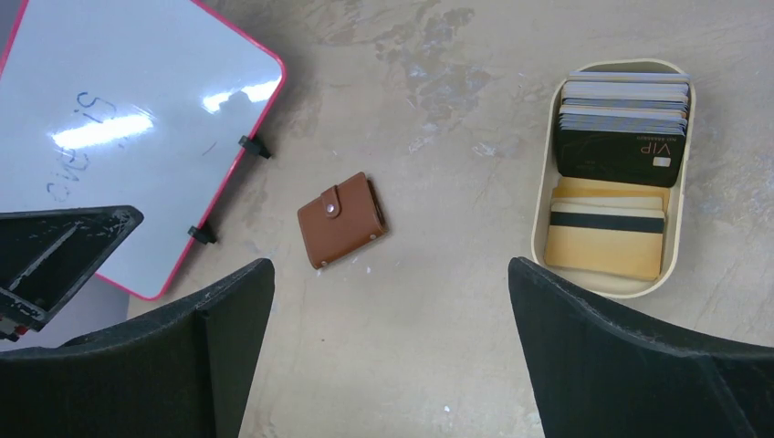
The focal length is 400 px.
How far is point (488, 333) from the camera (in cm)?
37.6
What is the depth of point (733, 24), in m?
0.320
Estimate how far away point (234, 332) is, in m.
0.112
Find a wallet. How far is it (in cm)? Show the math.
Position in the image: (339, 219)
Edge pixels: (324, 191), (355, 250)
Size in pixels = √((355 − 324)² + (250 − 191)²) = 67 px
Real size ≈ 8.1 cm
Distance = focal length × real size / size in pixels = 400 × 8.1 / 67 = 48.4 cm
